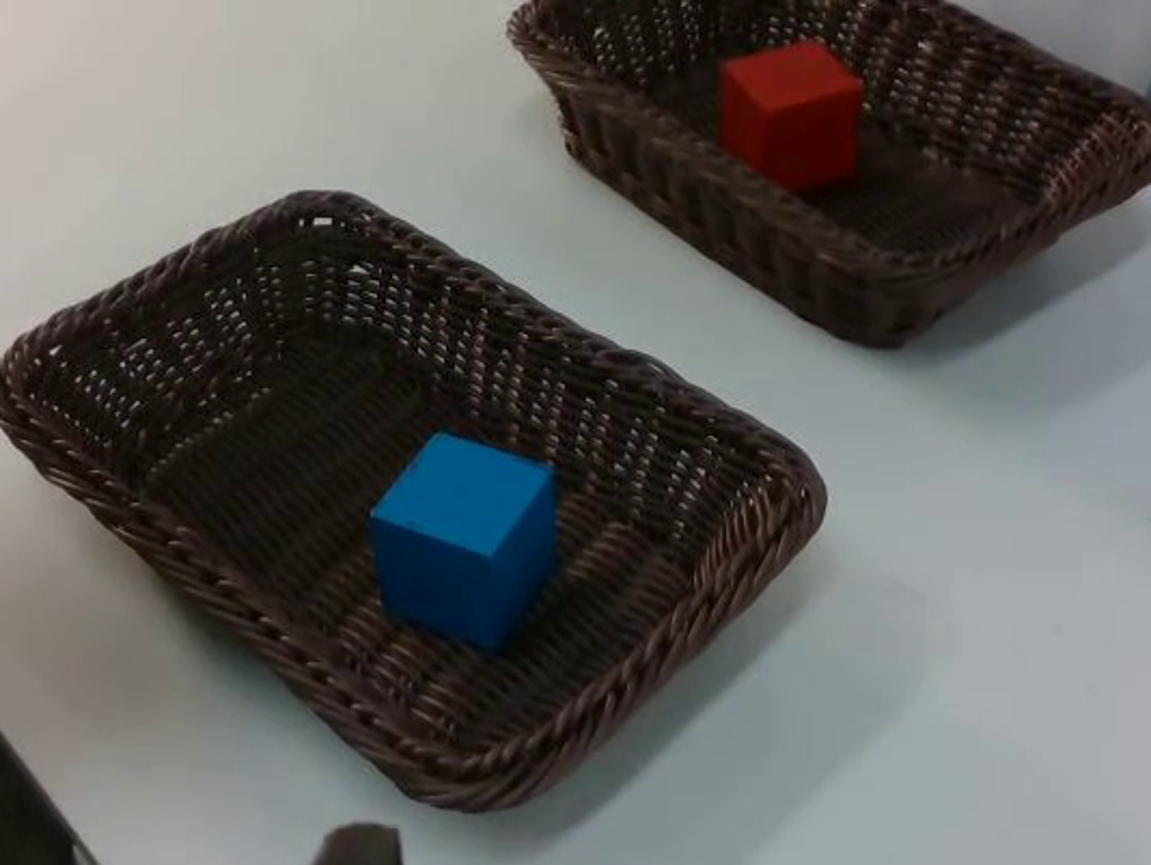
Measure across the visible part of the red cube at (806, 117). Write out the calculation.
True size ≈ 6.4 cm
Opposite edges: (720, 117), (858, 117)
Size in pixels = 858 − 720 = 138 px
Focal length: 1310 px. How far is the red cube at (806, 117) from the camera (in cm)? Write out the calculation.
Depth = focal length × true size / size in pixels = 1310 × 6.4 / 138 = 60.8 cm
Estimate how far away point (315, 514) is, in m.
0.527
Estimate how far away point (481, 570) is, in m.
0.443
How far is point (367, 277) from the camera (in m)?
0.578
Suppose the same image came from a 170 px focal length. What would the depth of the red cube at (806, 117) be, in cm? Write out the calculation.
Depth = focal length × true size / size in pixels = 170 × 6.4 / 138 = 7.9 cm
